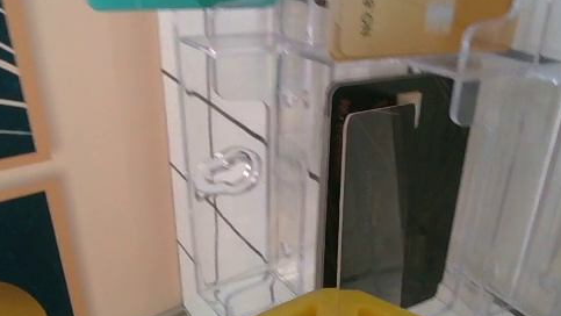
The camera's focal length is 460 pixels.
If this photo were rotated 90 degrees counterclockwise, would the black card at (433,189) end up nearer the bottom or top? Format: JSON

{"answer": "top"}

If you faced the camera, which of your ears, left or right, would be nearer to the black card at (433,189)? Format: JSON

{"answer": "left"}

